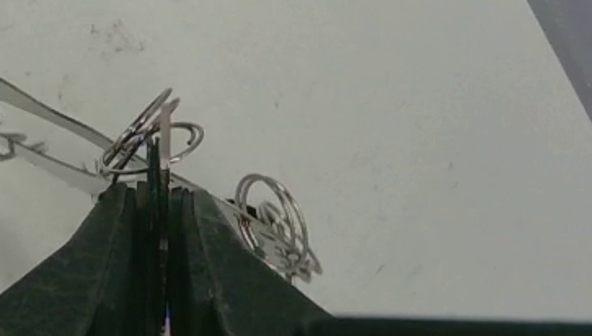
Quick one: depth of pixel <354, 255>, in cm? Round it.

55 centimetres

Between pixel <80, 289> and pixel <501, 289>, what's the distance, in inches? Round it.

23 inches

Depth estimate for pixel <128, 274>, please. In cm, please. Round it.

11 centimetres

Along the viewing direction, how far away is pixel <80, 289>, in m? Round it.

0.09 metres

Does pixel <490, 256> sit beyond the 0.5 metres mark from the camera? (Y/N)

Y

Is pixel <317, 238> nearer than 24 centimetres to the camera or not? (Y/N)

N

